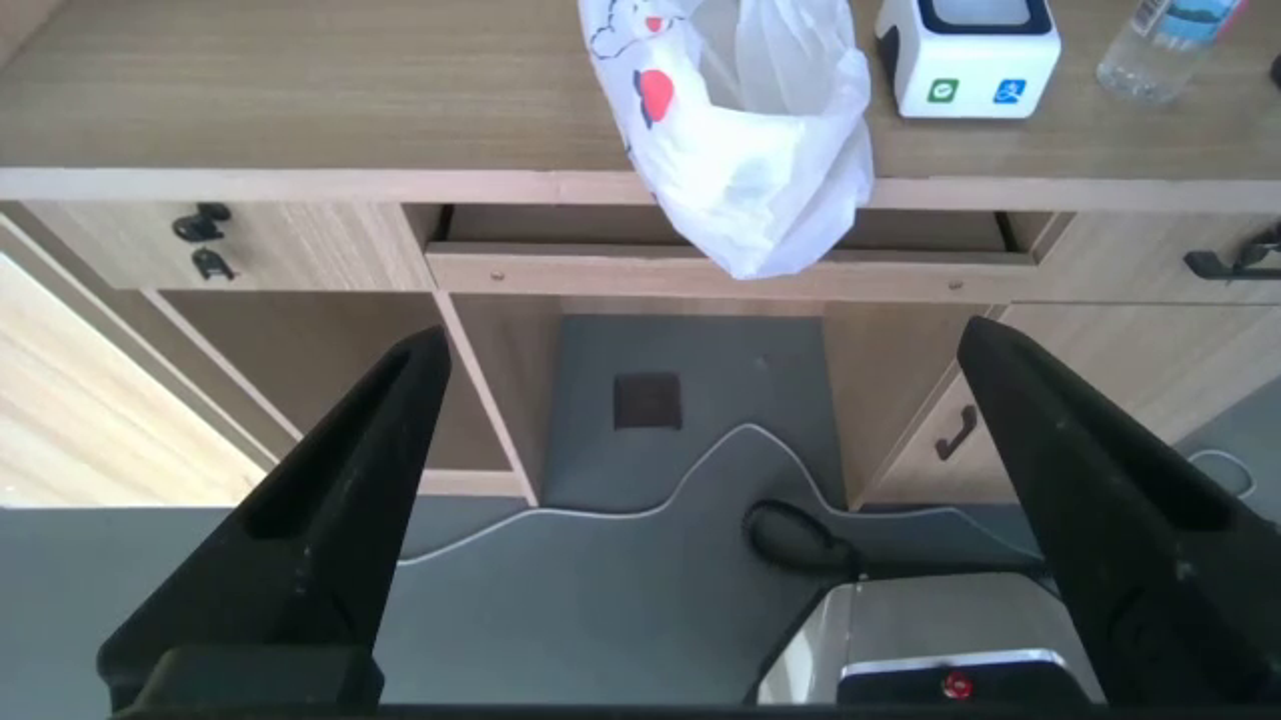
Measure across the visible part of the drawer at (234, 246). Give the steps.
Physical span ≈ 28.8 cm
Edges: (69, 246), (419, 246)
Span in the image = 419 - 69 = 350 px
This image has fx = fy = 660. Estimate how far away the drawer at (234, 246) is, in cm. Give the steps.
Depth = focal length * physical span / span in the image = 660 * 28.8 / 350 = 54.3 cm
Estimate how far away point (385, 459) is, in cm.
9.9
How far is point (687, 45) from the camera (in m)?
0.335
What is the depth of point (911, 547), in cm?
101.5
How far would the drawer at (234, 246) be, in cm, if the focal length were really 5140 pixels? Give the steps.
Depth = focal length * physical span / span in the image = 5140 * 28.8 / 350 = 422.9 cm
